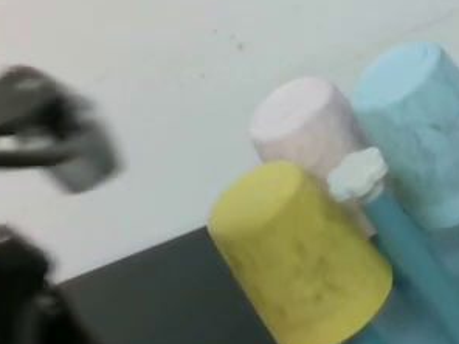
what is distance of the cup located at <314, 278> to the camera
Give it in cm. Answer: 39.1
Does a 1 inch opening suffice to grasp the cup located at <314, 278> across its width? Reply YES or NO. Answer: NO
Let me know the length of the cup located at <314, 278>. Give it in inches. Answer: 3.3
